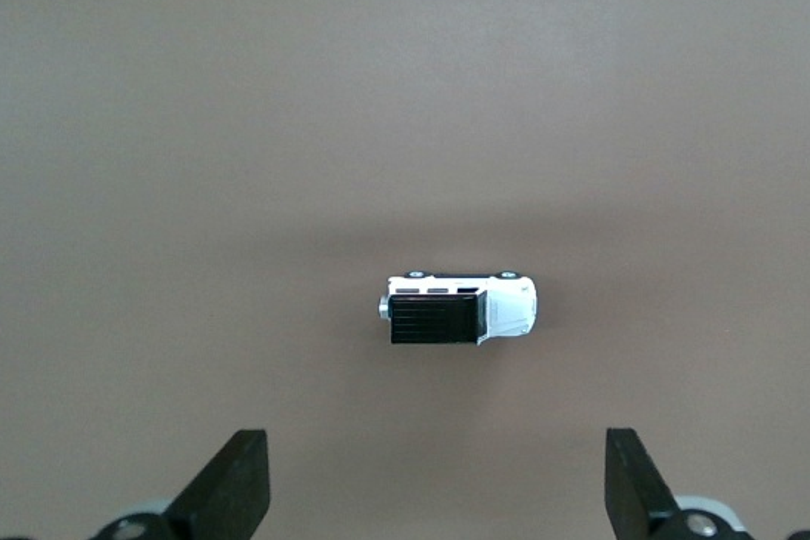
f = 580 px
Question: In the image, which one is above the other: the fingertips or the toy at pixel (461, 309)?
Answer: The toy at pixel (461, 309)

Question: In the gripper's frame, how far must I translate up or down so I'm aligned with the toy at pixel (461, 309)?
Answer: Down 3.2 centimetres

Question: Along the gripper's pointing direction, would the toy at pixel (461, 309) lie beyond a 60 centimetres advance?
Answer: No

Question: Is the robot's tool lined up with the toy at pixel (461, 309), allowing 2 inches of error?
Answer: Yes

